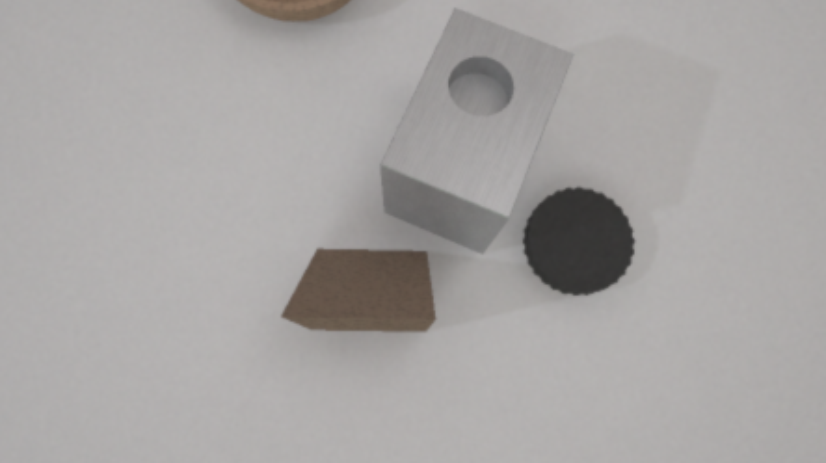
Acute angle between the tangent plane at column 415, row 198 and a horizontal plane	90°
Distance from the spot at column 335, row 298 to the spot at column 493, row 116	9.4 centimetres
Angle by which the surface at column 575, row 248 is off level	0°
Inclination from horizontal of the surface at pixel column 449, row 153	0°
